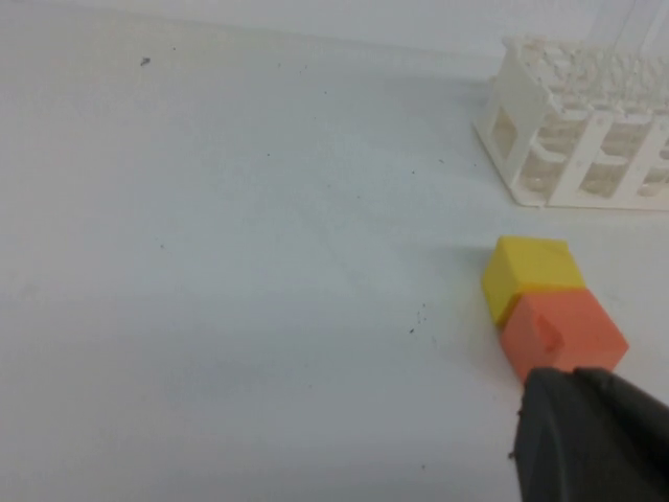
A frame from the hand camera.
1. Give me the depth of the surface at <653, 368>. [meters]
I'd estimate 0.300 m.
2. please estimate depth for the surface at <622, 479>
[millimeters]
Approximately 75 mm.
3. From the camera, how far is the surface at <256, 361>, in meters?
The depth is 0.272 m.
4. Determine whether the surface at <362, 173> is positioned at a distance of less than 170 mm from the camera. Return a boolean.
False
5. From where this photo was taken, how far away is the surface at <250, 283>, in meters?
0.310 m, roughly.
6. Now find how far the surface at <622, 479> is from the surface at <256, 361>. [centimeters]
The distance is about 20.9 cm.
